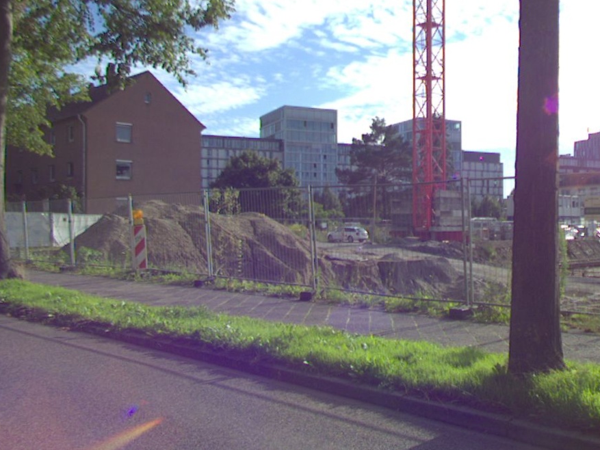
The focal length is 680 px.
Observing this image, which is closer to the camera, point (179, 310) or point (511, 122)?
point (511, 122)

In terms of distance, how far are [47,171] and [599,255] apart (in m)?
55.9

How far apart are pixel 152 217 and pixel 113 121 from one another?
21.8 metres

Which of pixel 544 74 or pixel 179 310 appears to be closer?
pixel 544 74

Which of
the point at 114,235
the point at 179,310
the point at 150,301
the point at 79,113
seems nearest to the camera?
the point at 179,310

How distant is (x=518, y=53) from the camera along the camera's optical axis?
5309 mm

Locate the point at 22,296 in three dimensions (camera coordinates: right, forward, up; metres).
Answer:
(-4.96, 13.27, -1.25)

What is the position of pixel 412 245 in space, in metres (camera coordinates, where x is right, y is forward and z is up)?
(8.82, 52.57, -1.52)

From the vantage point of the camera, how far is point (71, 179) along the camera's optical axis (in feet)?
175

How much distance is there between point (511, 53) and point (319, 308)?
665 centimetres

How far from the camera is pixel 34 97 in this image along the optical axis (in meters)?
28.1

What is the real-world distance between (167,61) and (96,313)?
7.29m

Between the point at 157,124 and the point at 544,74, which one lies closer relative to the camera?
the point at 544,74

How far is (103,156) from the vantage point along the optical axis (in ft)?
172

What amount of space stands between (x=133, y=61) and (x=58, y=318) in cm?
722

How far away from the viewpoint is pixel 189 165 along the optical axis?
187 feet

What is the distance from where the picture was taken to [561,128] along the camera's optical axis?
5.20 meters

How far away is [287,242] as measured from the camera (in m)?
33.6

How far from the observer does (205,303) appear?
1223 centimetres

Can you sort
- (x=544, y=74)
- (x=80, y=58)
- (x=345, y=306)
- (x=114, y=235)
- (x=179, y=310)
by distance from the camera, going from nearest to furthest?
(x=544, y=74) < (x=179, y=310) < (x=345, y=306) < (x=80, y=58) < (x=114, y=235)

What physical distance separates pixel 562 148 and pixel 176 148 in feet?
172

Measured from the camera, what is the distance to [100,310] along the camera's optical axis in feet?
36.9

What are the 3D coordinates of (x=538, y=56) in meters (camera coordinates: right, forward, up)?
(1.87, 5.12, 1.29)
